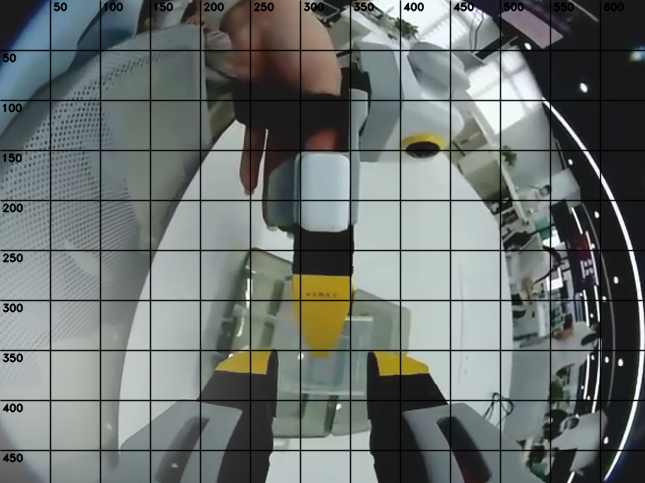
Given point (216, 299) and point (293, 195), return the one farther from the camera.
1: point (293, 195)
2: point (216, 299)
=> 2
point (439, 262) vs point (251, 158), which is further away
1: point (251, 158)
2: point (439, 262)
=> 2
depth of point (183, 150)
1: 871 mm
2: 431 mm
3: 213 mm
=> 3
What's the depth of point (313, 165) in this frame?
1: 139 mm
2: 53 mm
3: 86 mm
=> 3
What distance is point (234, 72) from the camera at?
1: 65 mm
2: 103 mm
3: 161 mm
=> 2
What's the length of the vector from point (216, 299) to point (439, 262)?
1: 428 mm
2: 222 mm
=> 1
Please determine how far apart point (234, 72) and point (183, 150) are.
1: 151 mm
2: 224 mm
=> 1
